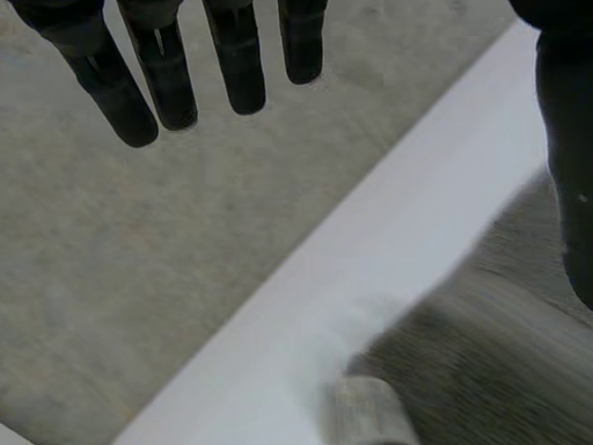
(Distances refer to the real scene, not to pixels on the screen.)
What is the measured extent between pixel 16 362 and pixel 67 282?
0.353 feet

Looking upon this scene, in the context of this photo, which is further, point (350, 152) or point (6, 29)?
point (350, 152)

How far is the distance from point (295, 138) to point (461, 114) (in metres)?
0.20

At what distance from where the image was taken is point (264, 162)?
57.6cm

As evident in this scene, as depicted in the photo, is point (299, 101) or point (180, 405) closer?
point (180, 405)

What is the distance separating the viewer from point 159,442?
45.6 centimetres

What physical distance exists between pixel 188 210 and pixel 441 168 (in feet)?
0.98

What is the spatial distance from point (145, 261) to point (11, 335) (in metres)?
0.17

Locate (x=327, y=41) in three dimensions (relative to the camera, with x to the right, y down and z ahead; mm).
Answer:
(39, -230, 586)

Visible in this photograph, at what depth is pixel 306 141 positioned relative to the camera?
58.9cm

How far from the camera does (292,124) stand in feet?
1.91

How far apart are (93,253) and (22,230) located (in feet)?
0.25

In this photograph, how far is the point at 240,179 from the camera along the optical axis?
57.0cm

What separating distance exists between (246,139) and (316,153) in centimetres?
9.3

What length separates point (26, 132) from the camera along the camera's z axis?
19.90 inches

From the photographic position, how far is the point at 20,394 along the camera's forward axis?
1.716 ft

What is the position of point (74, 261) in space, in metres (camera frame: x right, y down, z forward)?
(-0.255, 0.045, 0.528)

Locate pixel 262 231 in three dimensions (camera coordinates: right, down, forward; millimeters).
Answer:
(-43, 12, 583)

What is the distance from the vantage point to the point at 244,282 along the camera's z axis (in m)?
0.58

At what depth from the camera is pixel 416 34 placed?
61.6cm
